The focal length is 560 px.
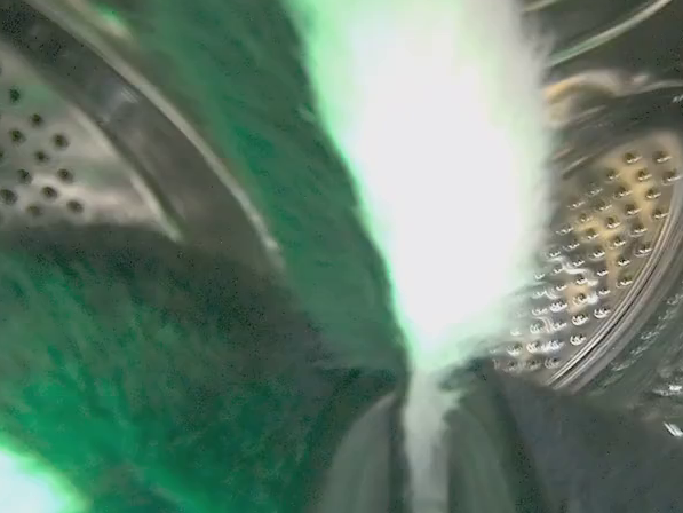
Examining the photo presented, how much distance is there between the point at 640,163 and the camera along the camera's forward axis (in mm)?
354

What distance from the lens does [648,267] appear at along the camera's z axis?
37.3 centimetres

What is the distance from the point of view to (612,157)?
0.357 metres

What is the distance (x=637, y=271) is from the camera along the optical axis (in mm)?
378

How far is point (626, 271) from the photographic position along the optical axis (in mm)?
383

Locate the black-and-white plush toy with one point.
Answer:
(387, 151)
